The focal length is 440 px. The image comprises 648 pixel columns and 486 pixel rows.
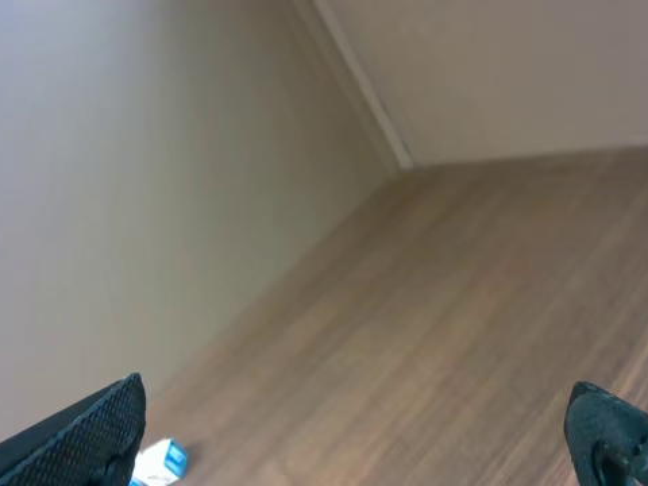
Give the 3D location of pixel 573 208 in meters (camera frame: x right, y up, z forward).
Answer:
(0.257, 0.036, 0.432)

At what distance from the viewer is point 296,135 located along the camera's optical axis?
693 mm

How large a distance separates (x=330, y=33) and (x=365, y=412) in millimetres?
588

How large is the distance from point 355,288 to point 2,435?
1.488 ft

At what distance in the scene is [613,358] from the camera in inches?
11.11

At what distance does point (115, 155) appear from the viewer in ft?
1.880

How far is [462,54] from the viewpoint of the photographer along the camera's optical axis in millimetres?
555

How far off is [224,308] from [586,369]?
1.631ft

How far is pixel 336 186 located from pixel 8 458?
0.689m

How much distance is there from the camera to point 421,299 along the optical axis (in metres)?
0.458

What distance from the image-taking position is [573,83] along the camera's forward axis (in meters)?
0.468

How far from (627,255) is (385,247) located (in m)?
0.300

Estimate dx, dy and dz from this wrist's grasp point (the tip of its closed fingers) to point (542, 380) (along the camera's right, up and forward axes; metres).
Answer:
(0.149, -0.063, 0.207)

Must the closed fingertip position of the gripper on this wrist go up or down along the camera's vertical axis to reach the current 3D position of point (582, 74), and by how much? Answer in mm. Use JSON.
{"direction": "up", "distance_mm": 218}

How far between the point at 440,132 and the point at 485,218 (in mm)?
220

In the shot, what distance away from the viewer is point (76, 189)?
0.555 meters

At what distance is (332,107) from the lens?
28.44 inches

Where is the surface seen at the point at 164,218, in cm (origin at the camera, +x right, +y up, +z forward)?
(-21.5, 3.4, 60.9)

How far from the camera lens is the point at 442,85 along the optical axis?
61.7cm

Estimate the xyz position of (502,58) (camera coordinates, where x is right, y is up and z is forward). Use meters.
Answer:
(0.218, 0.224, 0.514)

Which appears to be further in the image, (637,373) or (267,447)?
(267,447)

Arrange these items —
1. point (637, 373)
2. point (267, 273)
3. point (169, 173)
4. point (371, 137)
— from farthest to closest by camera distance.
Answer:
point (371, 137) > point (267, 273) > point (169, 173) > point (637, 373)

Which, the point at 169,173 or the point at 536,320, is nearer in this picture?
the point at 536,320

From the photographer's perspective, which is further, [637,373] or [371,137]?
[371,137]

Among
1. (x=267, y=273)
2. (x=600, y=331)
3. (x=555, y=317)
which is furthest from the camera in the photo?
(x=267, y=273)

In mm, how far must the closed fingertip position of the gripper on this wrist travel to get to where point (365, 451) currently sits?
281

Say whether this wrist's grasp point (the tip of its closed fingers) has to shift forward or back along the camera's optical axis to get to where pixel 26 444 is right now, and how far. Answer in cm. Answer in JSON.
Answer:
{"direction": "back", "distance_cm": 2.7}
